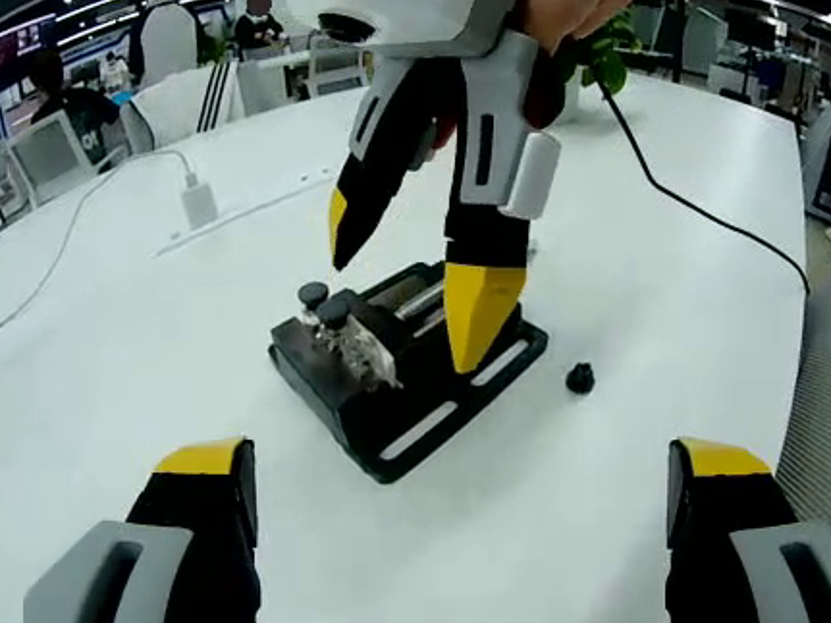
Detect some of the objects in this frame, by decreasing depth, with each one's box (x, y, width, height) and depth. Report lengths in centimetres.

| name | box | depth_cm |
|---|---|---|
| computer monitor | [725, 10, 52, 40] | 319.9 |
| white office chair | [305, 39, 65, 59] | 299.8 |
| white power adapter | [181, 170, 35, 61] | 41.7 |
| black knob | [565, 363, 31, 32] | 24.1 |
| black knob | [297, 282, 33, 30] | 22.4 |
| black knob | [316, 295, 33, 35] | 21.5 |

